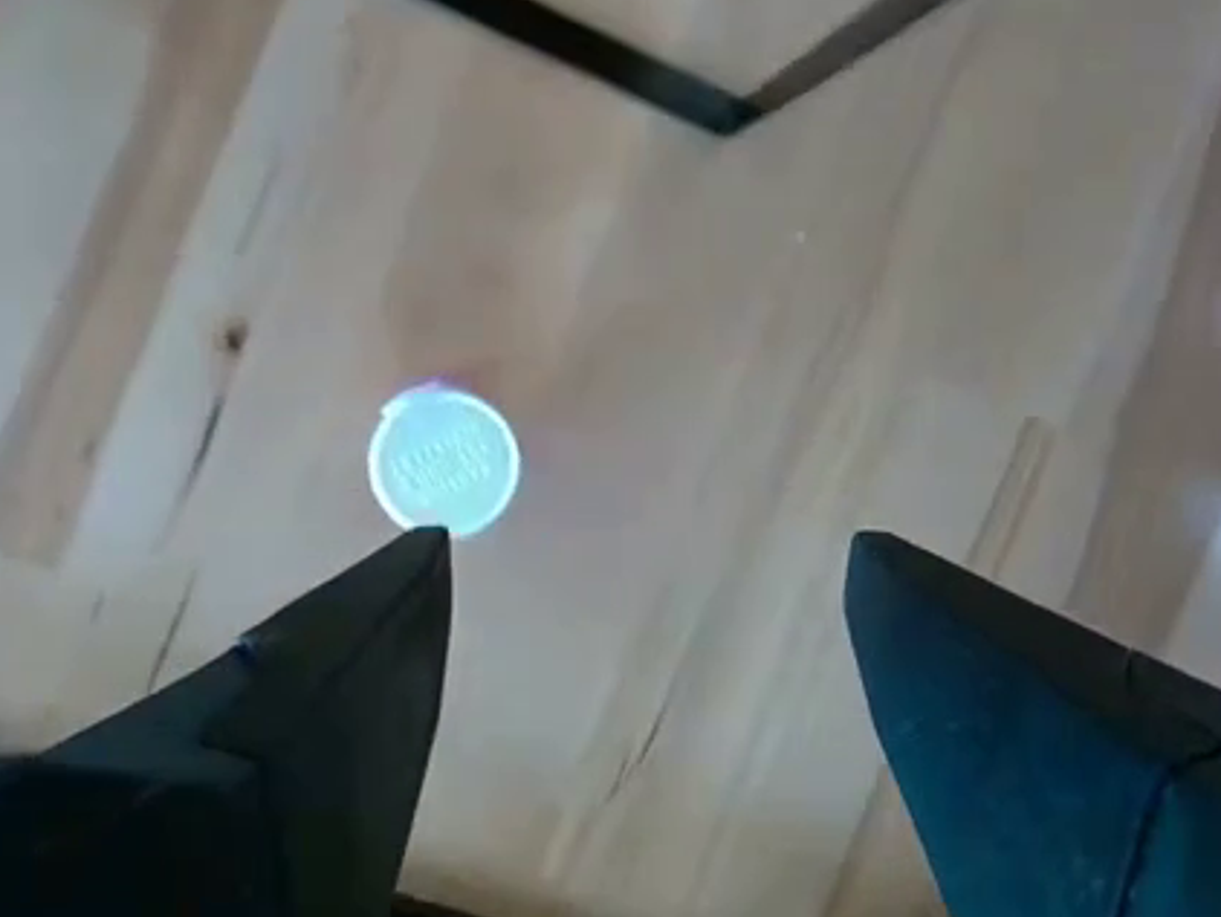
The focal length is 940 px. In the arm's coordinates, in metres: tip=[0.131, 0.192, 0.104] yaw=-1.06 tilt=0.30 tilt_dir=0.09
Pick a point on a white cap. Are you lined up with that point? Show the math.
White cap: pixel (444, 446)
Where the gripper would land: (565, 454)
Gap right in the image ≈ -0.027 m
Gap up in the image ≈ 0.008 m
Image right, in the arm's axes = (cos(yaw), sin(yaw)) = (cos(-1.06), sin(-1.06)) = (0.489, -0.872)
Image up, in the arm's axes = (-sin(yaw), cos(yaw)) = (0.872, 0.489)
Move = gap right * image right + gap up * image up = -0.027 * (0.489, -0.872) + 0.008 * (0.872, 0.489) = (-0.006, 0.027) m
Target = tip + move = (0.131, 0.192) + (-0.006, 0.027) = (0.125, 0.219) m
Distance to move = sqrt((-0.006)^2 + 0.027^2) = 0.028 m
Lined up (within 0.02 m)? 0.028 >= 0.02, so no
